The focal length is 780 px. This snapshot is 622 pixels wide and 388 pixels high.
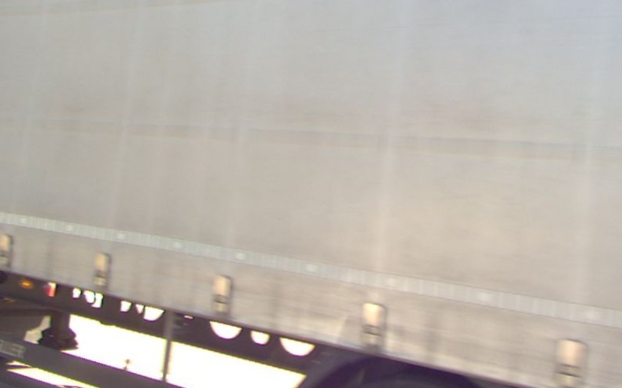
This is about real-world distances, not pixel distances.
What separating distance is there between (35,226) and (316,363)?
146 centimetres

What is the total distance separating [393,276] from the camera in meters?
2.48

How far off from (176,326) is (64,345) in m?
2.36

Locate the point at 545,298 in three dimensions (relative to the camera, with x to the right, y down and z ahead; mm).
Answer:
(658, 284, 2131)

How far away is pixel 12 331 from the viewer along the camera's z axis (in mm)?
5436

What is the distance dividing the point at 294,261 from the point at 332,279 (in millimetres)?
170

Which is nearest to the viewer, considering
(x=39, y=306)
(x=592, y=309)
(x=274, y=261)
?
(x=592, y=309)

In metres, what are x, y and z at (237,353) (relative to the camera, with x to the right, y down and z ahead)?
(-0.33, 0.71, 3.56)

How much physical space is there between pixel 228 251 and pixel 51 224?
1.04 m

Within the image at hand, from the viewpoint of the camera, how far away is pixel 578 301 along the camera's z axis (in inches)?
82.6

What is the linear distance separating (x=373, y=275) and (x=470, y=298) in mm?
380

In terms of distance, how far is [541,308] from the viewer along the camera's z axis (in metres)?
2.12

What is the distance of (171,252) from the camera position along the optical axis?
3063 millimetres

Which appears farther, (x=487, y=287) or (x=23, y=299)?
(x=23, y=299)

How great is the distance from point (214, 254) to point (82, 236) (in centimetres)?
75

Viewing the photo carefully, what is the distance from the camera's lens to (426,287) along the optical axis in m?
2.38

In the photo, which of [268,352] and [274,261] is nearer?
[274,261]

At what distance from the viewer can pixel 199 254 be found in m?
2.99

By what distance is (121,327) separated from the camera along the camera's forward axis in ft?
12.6

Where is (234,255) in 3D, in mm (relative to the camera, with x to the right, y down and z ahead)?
(-280, 223, 2886)

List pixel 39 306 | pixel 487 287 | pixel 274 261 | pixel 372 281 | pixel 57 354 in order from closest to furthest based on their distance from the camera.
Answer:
1. pixel 487 287
2. pixel 372 281
3. pixel 274 261
4. pixel 39 306
5. pixel 57 354

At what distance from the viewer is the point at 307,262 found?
2.71 m

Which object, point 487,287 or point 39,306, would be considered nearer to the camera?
point 487,287
